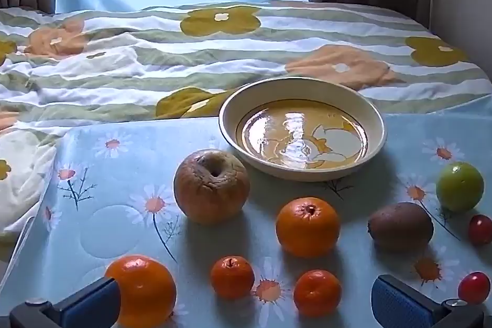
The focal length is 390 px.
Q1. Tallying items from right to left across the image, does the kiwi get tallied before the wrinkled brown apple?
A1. yes

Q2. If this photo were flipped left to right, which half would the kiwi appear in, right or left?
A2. left

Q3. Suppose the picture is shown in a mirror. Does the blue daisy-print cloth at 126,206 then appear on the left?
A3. no

